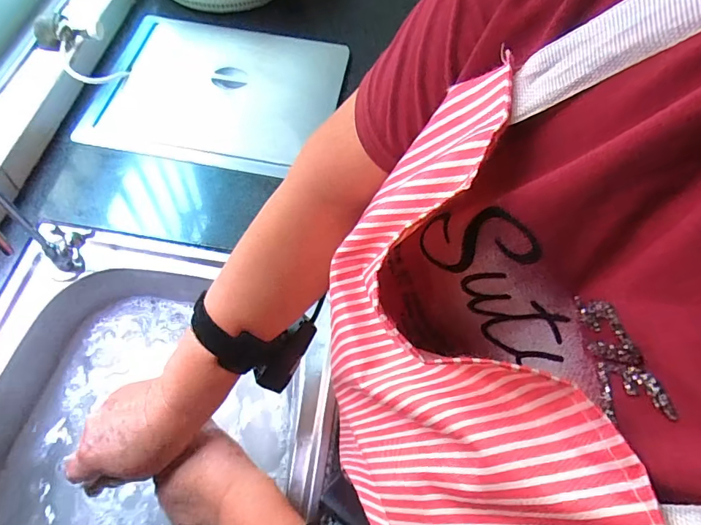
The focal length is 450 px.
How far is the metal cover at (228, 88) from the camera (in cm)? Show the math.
Edge pixels: (72, 139), (348, 50)
Real size ≈ 42.0 cm
Apparent size = √((348 − 72)² + (139 − 50)²) = 290 px
Distance = focal length × real size ÷ apparent size = 450 × 42.0 ÷ 290 = 65.2 cm
